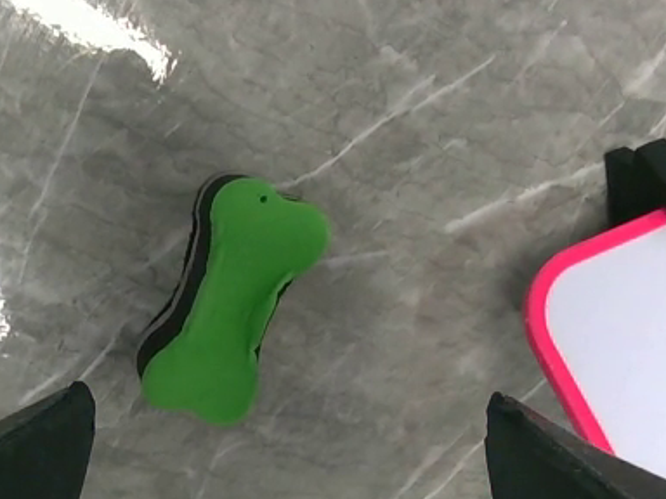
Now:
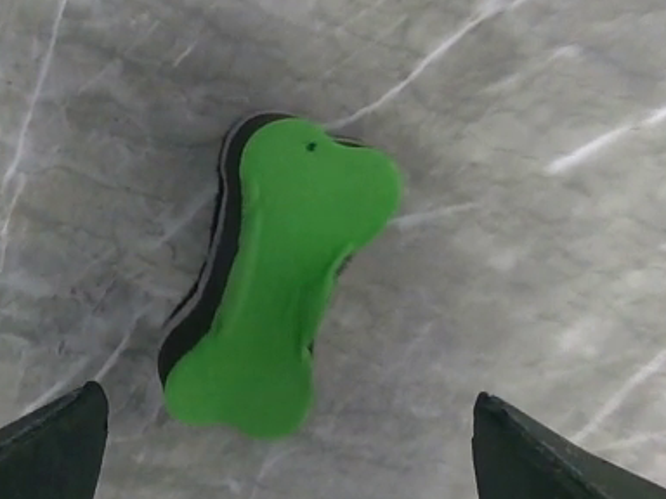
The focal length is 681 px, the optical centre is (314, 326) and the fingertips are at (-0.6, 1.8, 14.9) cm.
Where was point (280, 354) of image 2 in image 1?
[233, 355]
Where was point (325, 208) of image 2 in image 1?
[271, 243]
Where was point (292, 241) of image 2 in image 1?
[246, 268]
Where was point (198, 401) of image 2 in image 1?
[167, 389]
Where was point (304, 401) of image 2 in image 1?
[251, 395]
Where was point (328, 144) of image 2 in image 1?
[276, 198]
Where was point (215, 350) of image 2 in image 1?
[183, 349]
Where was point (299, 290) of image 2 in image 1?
[250, 305]
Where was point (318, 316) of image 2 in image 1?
[264, 327]
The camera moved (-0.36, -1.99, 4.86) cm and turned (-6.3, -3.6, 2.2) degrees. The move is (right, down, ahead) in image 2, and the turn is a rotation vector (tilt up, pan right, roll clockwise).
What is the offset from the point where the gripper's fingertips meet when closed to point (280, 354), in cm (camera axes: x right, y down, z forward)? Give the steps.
Same point in image 1: (233, 355)
Lens distortion: small
Without the rotation = (233, 355) rotated by (6.3, 3.6, -2.2) degrees = (276, 282)
Disparity in y = 282 - 354 = -72 px
Pixels from centre = 282 - 326 = -44 px
Depth = (focal length · move down - pixels from centre · move ahead) / disparity = (681 · (-1.99) - (-44) · 4.86) / (-72) = (-1355.19 - (-213.84)) / (-72) = -1141.35 / (-72) = 15.9 cm
Right of the camera = (x - centre x) · depth / focal length = (280 - 314) · 15.9 / 681 = -0.8 cm
Down from the camera = (y - centre y) · depth / focal length = (354 - 326) · 15.9 / 681 = 0.7 cm
Offset = (right, down, depth) - fingertips = (-0.8, 0.7, 15.9) - (-0.6, 1.8, 14.9) = (-0.2, -1.1, 1.0) cm
Between the fingers? no
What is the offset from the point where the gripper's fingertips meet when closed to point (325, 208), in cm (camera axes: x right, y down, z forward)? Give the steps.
Same point in image 1: (271, 243)
Lens distortion: small
Without the rotation = (271, 243) rotated by (6.3, 3.6, -2.2) degrees = (309, 167)
Disparity in y = 167 - 208 = -41 px
Pixels from centre = 167 - 326 = -159 px
Depth = (focal length · move down - pixels from centre · move ahead) / disparity = (681 · (-1.99) - (-159) · 4.86) / (-41) = (-1355.19 - (-772.74)) / (-41) = -582.45 / (-41) = 14.2 cm
Right of the camera = (x - centre x) · depth / focal length = (325 - 314) · 14.2 / 681 = 0.2 cm
Down from the camera = (y - centre y) · depth / focal length = (208 - 326) · 14.2 / 681 = -2.5 cm
Offset = (right, down, depth) - fingertips = (0.2, -2.5, 14.2) - (-0.6, 1.8, 14.9) = (0.8, -4.3, -0.7) cm
Between the fingers? no
